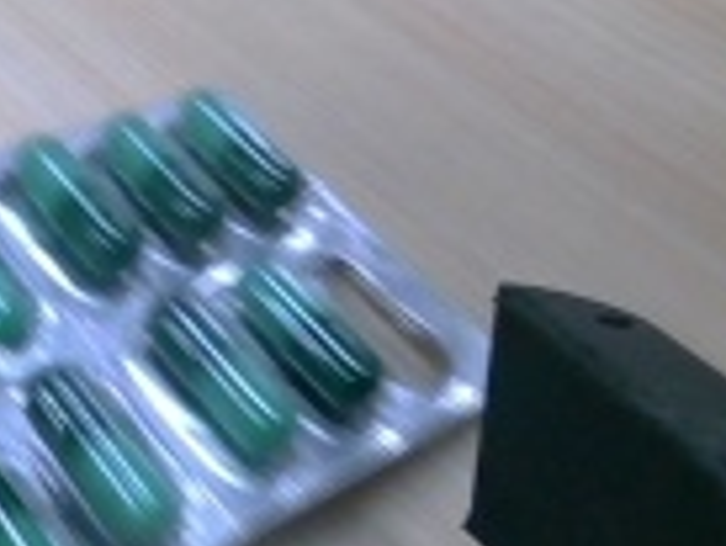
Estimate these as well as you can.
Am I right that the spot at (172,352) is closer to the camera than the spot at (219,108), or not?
yes
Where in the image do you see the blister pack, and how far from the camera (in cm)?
(135,394), 13.0 centimetres
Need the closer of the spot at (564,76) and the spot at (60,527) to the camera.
the spot at (60,527)
